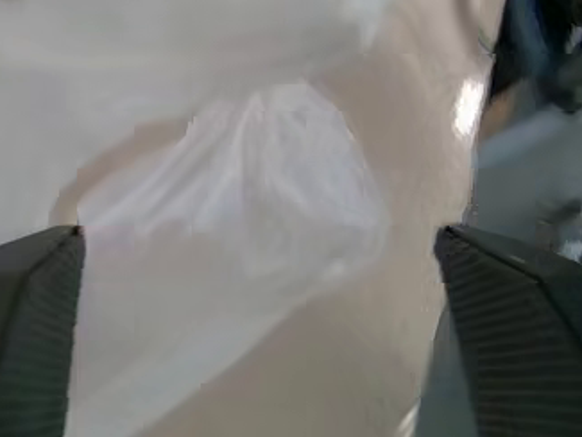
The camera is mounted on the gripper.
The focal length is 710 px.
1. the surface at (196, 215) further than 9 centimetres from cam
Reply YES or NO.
YES.
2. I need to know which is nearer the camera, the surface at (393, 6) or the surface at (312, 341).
surface at (312, 341)
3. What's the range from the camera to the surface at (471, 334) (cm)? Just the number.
9.5
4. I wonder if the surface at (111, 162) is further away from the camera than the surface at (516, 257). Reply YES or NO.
YES.
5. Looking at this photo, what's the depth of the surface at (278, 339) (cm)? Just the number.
21.2
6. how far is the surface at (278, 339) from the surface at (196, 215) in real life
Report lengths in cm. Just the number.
4.4
